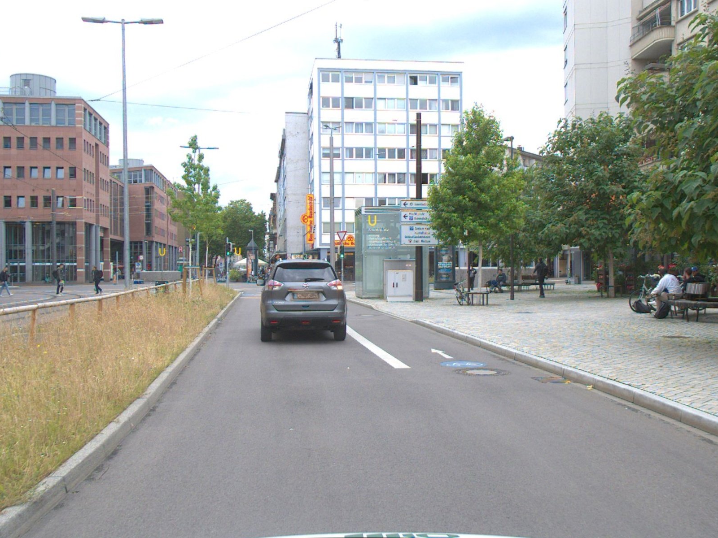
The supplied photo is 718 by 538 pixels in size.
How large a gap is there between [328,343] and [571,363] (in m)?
5.92

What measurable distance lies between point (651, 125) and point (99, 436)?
34.5ft

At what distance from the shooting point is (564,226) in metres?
31.1

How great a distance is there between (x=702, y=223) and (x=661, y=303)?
9.71m

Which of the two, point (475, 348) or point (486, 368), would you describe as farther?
point (475, 348)

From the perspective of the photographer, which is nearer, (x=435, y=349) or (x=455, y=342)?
(x=435, y=349)

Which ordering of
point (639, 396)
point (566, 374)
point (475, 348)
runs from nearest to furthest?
point (639, 396), point (566, 374), point (475, 348)

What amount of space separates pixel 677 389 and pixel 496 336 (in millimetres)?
7090

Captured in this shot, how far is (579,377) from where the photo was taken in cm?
1008

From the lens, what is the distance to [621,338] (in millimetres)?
15054

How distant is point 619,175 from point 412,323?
14311 mm

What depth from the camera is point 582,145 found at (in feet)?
101

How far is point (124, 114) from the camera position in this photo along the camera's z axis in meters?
21.9

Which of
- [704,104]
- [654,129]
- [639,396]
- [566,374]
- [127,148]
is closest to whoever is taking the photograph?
[639,396]

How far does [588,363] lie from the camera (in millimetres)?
10869

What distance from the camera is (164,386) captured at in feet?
29.2

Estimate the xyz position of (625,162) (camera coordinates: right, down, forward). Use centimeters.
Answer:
(1139, -434, 3083)

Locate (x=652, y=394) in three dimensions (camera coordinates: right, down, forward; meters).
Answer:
(3.35, 1.37, 8.28)

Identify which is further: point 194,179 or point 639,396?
point 194,179

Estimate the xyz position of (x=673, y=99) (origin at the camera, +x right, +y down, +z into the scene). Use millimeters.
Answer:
(5667, -2909, 13011)

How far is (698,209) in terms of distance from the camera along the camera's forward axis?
10589 millimetres

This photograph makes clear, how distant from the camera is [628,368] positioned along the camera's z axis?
10278mm

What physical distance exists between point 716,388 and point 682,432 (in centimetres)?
208
